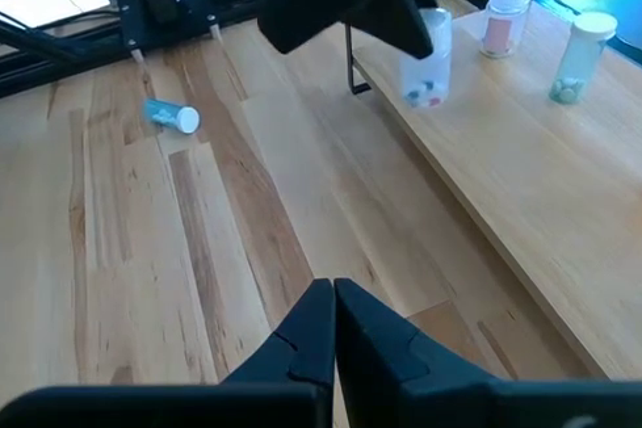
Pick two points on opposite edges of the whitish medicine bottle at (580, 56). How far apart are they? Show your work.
True size ~ 2.3 cm
Edge pixels: (566, 50), (596, 64)
Size in pixels = sqrt((596 - 566)**2 + (64 - 50)**2) = 33 px
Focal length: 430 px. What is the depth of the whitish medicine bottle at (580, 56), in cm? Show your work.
Distance from the camera = focal length * true size / size in pixels = 430 * 2.3 / 33 = 30.0 cm
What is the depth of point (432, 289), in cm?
30.7
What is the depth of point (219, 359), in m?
0.296
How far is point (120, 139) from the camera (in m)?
0.460
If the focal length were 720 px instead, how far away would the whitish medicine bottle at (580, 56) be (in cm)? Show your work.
Distance from the camera = focal length * true size / size in pixels = 720 * 2.3 / 33 = 50.2 cm
